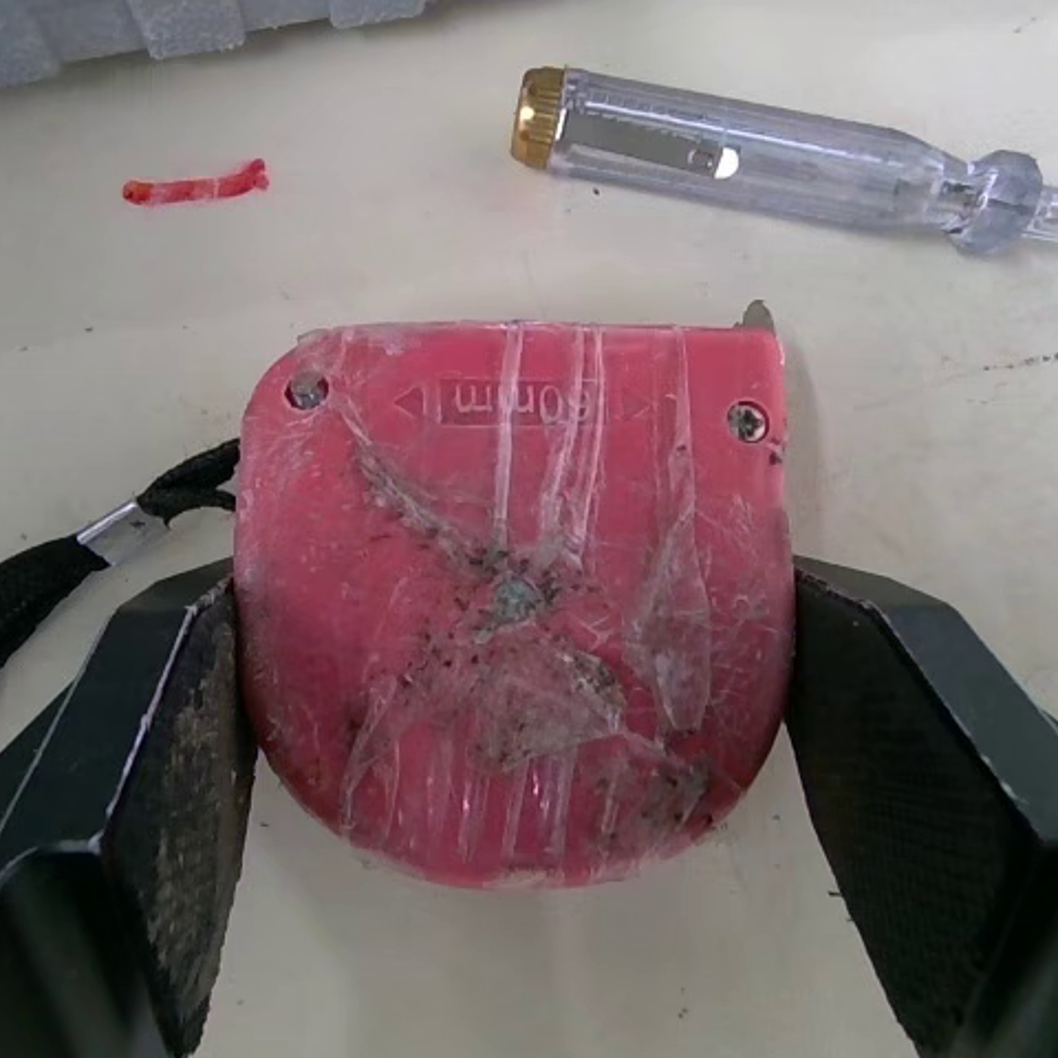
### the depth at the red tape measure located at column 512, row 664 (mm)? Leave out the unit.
83

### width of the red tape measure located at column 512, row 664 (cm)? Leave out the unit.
5.5

